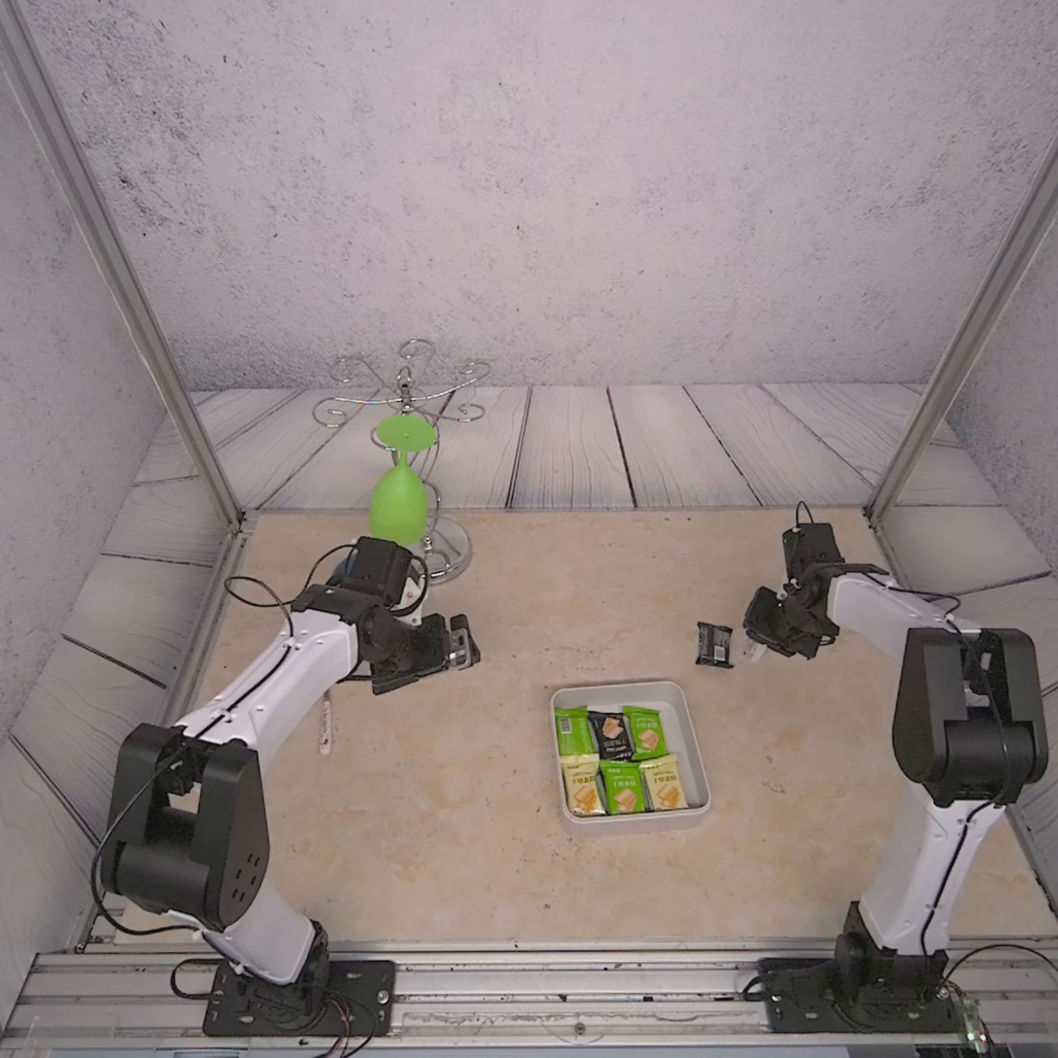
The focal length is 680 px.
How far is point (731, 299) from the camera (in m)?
0.978
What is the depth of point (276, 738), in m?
0.524
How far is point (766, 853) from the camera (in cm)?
85.4
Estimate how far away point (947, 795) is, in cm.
55.3
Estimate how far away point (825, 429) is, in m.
1.144
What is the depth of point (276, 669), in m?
0.548
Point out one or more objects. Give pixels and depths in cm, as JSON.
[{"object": "left aluminium frame post", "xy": [160, 352], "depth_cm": 100.2}, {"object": "aluminium front rail", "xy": [442, 998], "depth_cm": 75.8}, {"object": "green cookie packet front", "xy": [624, 781], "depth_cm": 88.1}, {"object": "yellow cookie packet", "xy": [581, 774], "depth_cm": 88.5}, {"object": "tall green cookie packet", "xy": [576, 737], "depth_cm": 92.0}]
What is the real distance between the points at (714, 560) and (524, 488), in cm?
35.7
